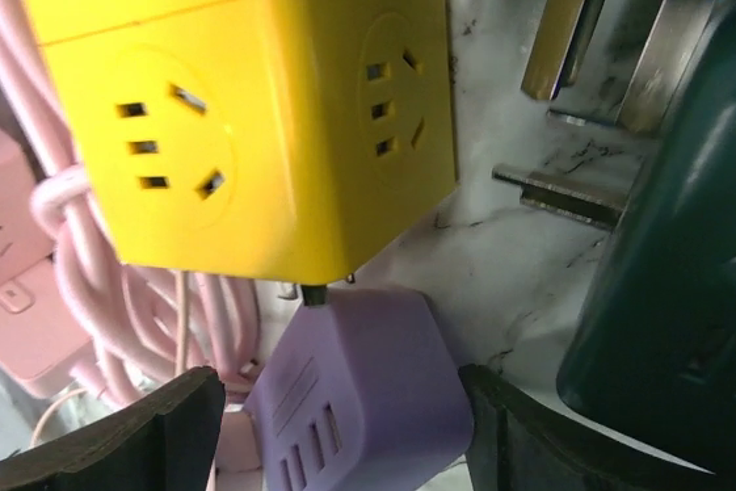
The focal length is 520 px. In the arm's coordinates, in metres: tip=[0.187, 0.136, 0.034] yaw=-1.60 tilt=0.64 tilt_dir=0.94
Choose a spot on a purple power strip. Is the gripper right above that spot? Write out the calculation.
Purple power strip: at (358, 405)
Going straight down, the gripper lands at: (339, 380)
Gap right in the image ≈ 0.021 m
Gap up in the image ≈ 0.018 m, after correcting for the viewing angle (in raw pixels, the point is below the landing spot)
Image right, in the arm's axes = (cos(yaw), sin(yaw)) = (cos(-1.60), sin(-1.60)) = (-0.029, -1.000)
Image up, in the arm's axes = (-sin(yaw), cos(yaw)) = (1.000, -0.029)
Move = gap right · image right + gap up · image up = 0.021 · (-0.029, -1.000) + 0.018 · (1.000, -0.029) = (0.017, -0.022) m
Target = tip + move = (0.187, 0.136) + (0.017, -0.022) = (0.204, 0.114) m
Length of the move = √(0.017² + (-0.022)²) = 0.028 m
Lined up (within 0.02 m)? 0.028 ≥ 0.02, so no
